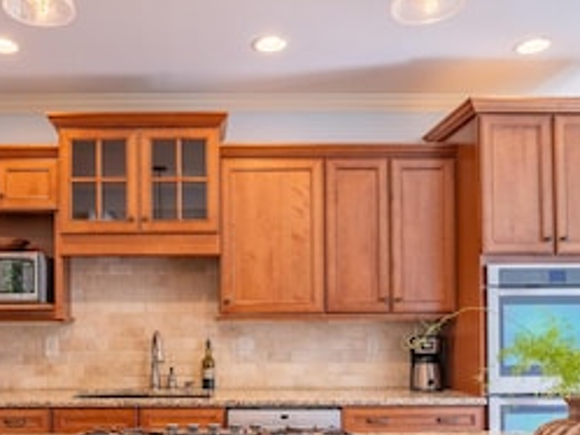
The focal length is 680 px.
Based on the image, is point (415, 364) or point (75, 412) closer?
point (75, 412)

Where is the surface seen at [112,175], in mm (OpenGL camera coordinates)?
(-997, 226, -3740)

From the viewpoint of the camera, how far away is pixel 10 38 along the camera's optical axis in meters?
3.35

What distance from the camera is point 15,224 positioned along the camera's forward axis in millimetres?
3846

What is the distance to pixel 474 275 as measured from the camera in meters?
3.70

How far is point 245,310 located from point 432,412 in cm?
112

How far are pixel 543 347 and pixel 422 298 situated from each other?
241 centimetres

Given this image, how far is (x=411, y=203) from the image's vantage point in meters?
3.97

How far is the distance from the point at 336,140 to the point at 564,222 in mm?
1367

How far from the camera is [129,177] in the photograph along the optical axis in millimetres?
3739

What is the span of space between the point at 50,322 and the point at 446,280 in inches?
89.8

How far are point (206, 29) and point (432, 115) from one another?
65.6 inches

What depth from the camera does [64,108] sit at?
4115 millimetres

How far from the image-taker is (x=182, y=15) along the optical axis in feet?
10.6

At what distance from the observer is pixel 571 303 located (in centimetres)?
364

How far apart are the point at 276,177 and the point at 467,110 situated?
1.05 m

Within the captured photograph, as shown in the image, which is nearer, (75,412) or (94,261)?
(75,412)

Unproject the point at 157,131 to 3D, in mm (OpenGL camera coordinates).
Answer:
(-752, 465, -3796)

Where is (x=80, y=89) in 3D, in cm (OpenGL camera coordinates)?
(-125, 74, -401)

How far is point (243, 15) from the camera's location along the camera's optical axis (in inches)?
128
